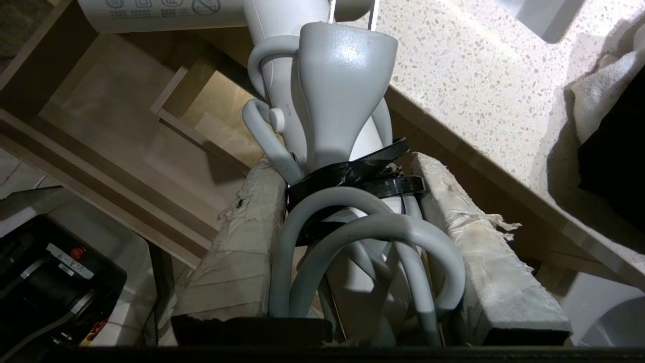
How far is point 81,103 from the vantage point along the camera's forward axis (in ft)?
2.49

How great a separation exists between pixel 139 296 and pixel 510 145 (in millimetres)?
836

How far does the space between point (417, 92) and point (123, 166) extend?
0.74 meters

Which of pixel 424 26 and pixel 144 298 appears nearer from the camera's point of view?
pixel 424 26

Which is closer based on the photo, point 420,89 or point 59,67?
point 420,89

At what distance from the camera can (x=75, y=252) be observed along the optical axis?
76.6 centimetres

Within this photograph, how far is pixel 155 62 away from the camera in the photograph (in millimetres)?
782

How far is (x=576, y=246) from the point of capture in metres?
0.39

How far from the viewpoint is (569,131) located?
0.31m

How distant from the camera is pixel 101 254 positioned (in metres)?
0.77

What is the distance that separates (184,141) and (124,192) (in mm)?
180

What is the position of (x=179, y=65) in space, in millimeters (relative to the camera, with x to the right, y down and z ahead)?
(-354, -282, 789)

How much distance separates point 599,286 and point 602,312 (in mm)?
46

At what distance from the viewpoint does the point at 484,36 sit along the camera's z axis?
307 mm

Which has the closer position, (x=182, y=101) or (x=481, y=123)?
(x=481, y=123)

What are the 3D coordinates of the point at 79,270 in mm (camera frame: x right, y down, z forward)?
(-587, 215, 771)

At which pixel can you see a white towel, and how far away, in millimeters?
(599, 85), 286 millimeters

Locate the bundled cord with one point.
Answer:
(374, 227)

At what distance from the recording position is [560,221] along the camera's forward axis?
318 millimetres
